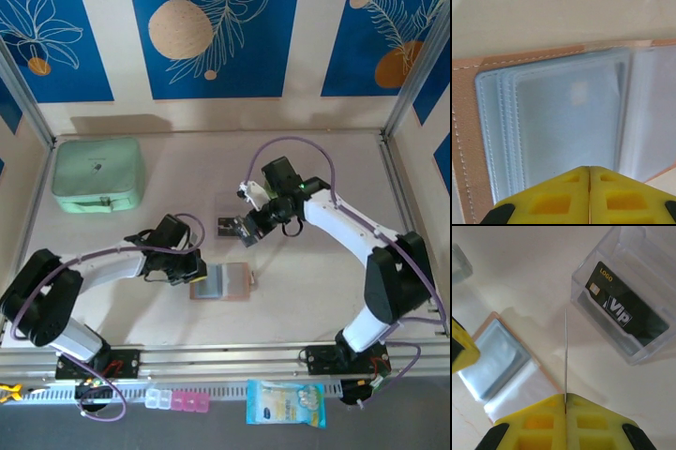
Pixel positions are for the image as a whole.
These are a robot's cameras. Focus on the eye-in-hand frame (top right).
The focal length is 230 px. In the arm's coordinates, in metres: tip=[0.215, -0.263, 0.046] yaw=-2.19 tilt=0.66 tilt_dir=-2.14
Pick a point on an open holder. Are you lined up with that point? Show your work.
Open holder: at (461, 121)
Spot straight below the gripper: (565, 154)
Error right in the image ≈ -0.037 m
Error up in the image ≈ 0.029 m
Image right, in the arm's axes = (cos(yaw), sin(yaw)) = (cos(-2.19), sin(-2.19)) = (-0.580, -0.814)
Image up, in the arm's axes = (-sin(yaw), cos(yaw)) = (0.814, -0.580)
Move = error right · image right + error up · image up = -0.037 · (-0.580, -0.814) + 0.029 · (0.814, -0.580) = (0.045, 0.013) m
Target = tip + move = (0.215, -0.263) + (0.045, 0.013) = (0.260, -0.250) m
Length of the move = √(0.045² + 0.013²) = 0.047 m
Lined up (within 0.02 m)? 0.047 ≥ 0.02, so no
